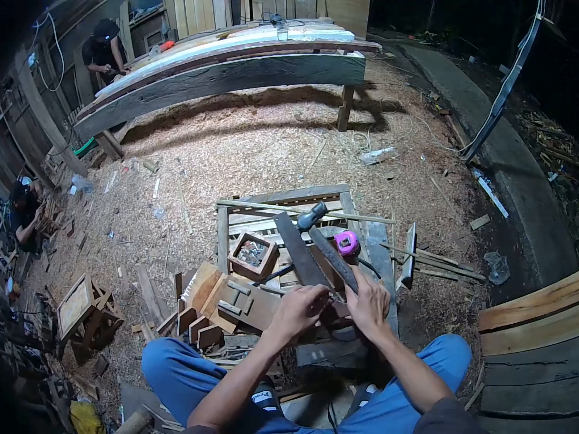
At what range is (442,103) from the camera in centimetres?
191.2

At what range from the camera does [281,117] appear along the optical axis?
1363mm

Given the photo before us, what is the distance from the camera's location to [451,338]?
32.5 centimetres

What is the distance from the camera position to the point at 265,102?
1.386 meters

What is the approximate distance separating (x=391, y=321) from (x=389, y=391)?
1.438ft

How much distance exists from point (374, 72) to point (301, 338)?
8.450 ft

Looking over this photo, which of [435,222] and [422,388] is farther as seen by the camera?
[435,222]

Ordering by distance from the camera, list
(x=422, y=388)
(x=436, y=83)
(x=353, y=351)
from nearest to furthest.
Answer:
1. (x=422, y=388)
2. (x=353, y=351)
3. (x=436, y=83)

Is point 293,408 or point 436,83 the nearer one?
point 293,408

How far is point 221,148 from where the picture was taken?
131.6 centimetres

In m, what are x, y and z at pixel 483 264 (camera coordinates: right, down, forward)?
(1.082, 0.264, 0.877)

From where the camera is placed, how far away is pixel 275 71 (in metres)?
0.972

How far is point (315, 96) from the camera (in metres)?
1.380

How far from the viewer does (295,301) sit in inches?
15.28

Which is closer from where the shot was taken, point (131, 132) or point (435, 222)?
point (435, 222)

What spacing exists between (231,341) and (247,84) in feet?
3.826

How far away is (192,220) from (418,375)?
1136 mm

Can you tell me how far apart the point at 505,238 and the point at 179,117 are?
8.111 ft

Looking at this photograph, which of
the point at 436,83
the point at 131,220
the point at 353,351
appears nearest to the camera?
the point at 353,351

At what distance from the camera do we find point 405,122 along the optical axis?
1.426 m

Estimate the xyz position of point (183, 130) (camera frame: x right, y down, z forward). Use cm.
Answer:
(-76.5, -61.1, 137.1)

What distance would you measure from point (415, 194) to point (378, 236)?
1.410 feet

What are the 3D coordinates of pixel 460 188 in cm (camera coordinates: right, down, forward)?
(109.1, -19.7, 111.5)
